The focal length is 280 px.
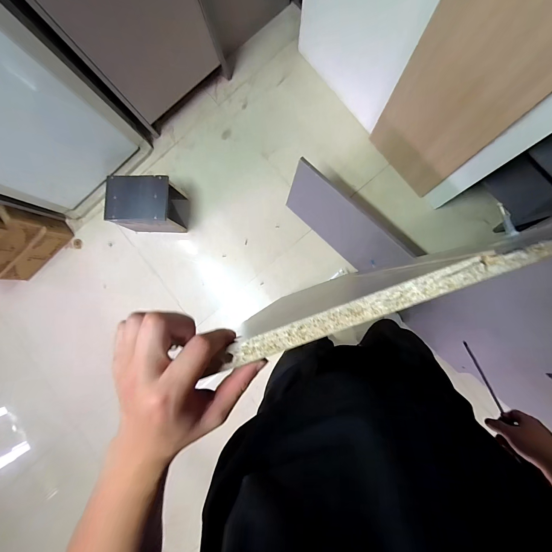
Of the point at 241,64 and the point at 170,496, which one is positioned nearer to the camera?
the point at 170,496

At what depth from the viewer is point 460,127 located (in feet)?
3.04

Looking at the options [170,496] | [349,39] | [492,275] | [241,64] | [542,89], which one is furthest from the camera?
[241,64]

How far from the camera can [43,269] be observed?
1409 millimetres

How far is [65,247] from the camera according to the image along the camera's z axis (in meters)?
1.43

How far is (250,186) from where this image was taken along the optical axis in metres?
1.36

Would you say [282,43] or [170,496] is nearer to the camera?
[170,496]

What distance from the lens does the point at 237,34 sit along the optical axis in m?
1.28

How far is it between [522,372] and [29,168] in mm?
2159

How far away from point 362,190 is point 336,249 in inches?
12.13

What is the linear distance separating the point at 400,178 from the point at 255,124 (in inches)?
28.49

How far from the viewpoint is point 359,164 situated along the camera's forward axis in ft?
4.36

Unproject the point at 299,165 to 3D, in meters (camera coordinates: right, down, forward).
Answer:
(0.090, -0.417, 1.068)

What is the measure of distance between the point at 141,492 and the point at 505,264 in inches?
13.27

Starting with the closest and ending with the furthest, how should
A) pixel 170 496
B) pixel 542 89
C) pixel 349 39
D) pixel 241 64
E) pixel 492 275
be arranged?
pixel 492 275, pixel 170 496, pixel 542 89, pixel 349 39, pixel 241 64

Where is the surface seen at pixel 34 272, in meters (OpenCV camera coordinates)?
(-1.188, -0.018, 1.396)

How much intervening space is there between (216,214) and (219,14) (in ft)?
2.67

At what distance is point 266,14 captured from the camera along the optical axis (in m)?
1.31

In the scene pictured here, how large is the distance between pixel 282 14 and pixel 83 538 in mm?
1848

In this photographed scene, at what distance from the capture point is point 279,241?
1.33m

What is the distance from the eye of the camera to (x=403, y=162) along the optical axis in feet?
3.97

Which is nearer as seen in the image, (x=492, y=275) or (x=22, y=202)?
(x=492, y=275)

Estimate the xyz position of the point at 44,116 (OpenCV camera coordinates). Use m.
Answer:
(-1.089, -0.752, 1.338)
